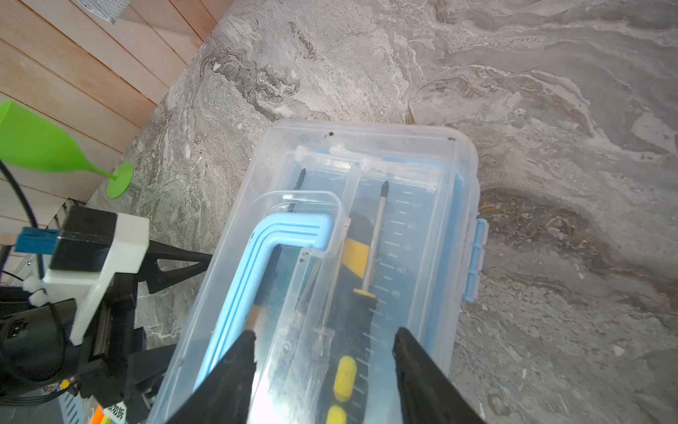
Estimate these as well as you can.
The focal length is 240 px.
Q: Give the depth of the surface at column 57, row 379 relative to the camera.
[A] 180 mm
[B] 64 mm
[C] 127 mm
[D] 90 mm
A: A
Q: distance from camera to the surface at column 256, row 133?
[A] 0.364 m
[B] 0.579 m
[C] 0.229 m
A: A
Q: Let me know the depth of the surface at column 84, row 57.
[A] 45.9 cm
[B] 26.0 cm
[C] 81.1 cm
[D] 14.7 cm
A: A
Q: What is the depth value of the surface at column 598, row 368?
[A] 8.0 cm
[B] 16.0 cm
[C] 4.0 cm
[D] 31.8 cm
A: B
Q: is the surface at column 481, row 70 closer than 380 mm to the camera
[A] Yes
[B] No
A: A
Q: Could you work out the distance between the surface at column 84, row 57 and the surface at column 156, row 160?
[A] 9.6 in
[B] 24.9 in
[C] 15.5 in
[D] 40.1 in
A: A
